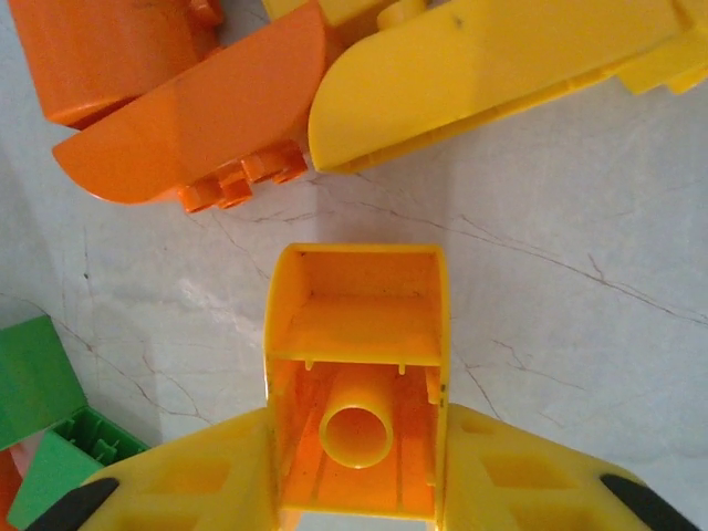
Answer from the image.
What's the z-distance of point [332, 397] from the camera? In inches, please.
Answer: about 3.4 in
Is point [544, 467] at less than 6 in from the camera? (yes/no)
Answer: yes
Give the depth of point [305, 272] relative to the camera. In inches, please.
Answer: about 3.9 in
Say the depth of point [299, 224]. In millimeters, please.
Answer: about 116 mm
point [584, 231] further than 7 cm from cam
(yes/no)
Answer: yes
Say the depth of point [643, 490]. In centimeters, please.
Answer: about 5.9 cm
